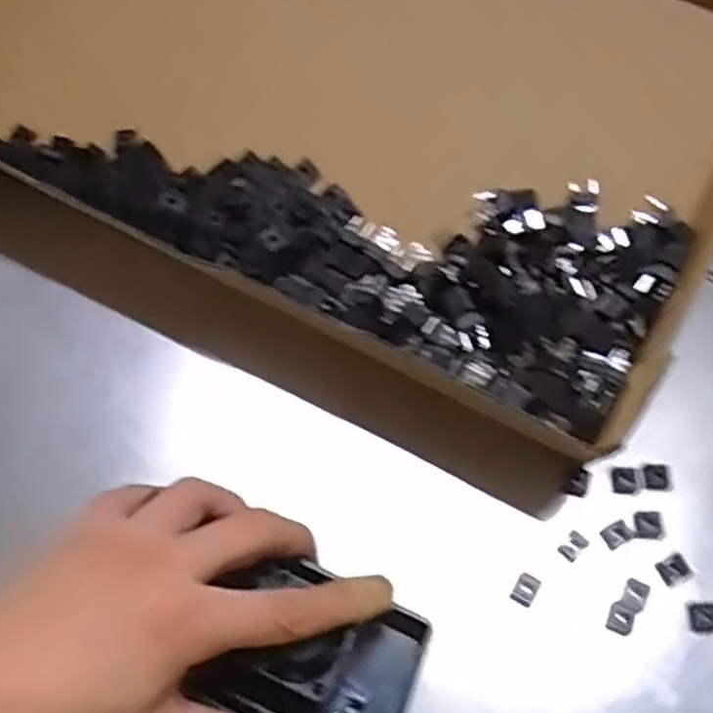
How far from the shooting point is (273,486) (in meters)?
0.391

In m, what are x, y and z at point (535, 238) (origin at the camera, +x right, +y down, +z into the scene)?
(0.093, -0.061, 0.402)

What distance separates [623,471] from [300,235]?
21.1 centimetres

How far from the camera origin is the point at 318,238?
421mm

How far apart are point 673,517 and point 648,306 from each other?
106 millimetres

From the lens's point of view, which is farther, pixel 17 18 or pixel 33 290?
pixel 17 18

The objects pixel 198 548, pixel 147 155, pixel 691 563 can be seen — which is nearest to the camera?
pixel 198 548

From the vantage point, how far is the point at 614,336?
0.393 m

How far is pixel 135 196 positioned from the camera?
438 millimetres

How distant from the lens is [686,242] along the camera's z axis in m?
0.397

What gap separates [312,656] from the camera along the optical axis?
0.298 meters

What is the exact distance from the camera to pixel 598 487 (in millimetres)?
386

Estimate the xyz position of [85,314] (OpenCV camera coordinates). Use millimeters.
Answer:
(-149, -23, 421)

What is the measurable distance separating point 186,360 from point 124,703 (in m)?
0.196

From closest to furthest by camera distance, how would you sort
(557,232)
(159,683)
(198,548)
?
(159,683) → (198,548) → (557,232)

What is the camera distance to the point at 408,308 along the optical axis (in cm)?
39.5

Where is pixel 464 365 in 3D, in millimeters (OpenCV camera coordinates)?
(54, 4, 381)

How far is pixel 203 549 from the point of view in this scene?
29.4 cm

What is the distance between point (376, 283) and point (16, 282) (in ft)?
0.659

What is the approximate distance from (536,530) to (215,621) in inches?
6.77

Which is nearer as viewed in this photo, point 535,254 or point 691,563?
point 691,563

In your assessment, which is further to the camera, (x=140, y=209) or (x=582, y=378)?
(x=140, y=209)

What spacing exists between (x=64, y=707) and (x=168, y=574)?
56 mm
